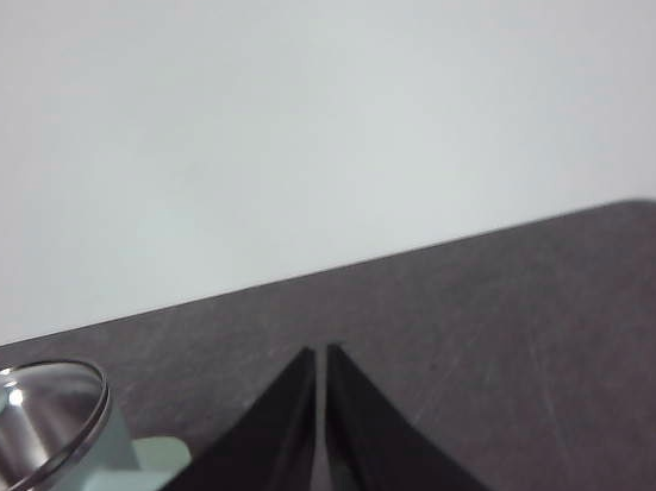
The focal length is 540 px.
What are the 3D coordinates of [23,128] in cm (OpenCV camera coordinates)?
(-41.4, -15.9, 72.4)

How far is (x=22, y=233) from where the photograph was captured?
78.0cm

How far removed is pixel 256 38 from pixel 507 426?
536 millimetres

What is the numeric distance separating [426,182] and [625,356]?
0.361 metres

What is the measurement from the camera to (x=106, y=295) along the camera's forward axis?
2.696ft

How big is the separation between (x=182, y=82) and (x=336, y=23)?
0.706ft

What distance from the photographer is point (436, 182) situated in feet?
2.515

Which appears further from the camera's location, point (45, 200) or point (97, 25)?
point (45, 200)

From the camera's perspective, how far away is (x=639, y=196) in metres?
0.782

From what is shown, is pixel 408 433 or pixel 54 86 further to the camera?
pixel 54 86

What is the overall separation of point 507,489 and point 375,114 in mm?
494

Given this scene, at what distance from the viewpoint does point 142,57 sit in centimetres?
69.3

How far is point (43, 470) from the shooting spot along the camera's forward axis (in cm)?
28.1

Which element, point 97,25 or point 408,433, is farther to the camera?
point 97,25

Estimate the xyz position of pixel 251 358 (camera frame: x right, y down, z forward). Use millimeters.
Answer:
(-89, 131, 624)

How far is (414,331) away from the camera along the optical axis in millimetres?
599

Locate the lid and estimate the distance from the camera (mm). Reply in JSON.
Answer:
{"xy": [12, 433], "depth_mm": 361}

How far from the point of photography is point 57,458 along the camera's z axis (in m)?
0.288
